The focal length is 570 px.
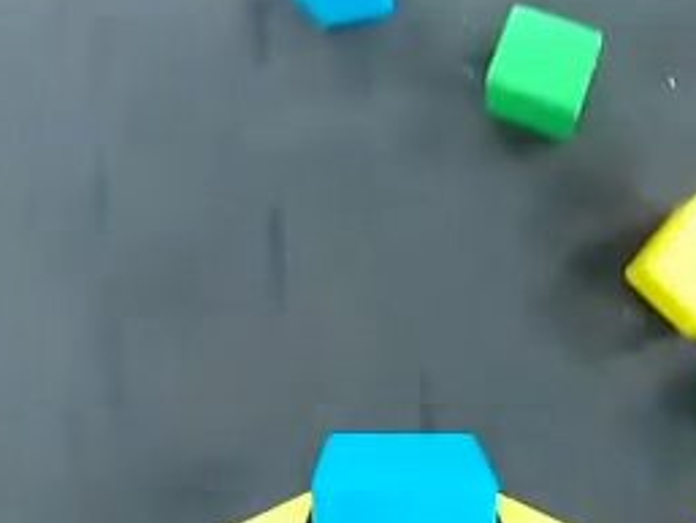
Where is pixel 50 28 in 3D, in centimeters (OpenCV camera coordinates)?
(-16.4, -12.7, 26.2)

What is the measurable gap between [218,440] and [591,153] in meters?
0.176

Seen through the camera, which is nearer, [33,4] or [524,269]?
[524,269]

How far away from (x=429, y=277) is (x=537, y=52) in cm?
8.4

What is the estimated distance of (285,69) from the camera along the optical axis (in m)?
0.218

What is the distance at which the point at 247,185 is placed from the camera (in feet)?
0.713

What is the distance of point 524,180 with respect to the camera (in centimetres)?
18.9

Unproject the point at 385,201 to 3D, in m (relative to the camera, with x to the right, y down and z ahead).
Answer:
(0.013, -0.021, 0.202)

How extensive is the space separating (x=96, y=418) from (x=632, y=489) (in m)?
0.220

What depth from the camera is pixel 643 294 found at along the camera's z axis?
0.171 meters

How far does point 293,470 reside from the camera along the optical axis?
20.3 cm

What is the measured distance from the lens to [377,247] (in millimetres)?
201

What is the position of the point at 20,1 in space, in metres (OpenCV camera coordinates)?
(-0.199, -0.155, 0.274)

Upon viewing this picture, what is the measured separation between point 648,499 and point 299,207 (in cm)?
16.6

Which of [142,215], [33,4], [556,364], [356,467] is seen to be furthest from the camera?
[33,4]

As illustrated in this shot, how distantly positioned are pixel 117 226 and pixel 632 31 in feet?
0.729

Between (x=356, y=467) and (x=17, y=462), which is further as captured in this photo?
(x=17, y=462)

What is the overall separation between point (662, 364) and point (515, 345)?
0.172ft

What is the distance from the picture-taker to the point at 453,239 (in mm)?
194

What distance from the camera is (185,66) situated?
23.2 centimetres

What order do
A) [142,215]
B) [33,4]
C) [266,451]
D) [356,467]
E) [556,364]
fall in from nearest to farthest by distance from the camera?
[356,467], [556,364], [266,451], [142,215], [33,4]

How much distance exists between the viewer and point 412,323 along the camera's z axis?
0.196 metres
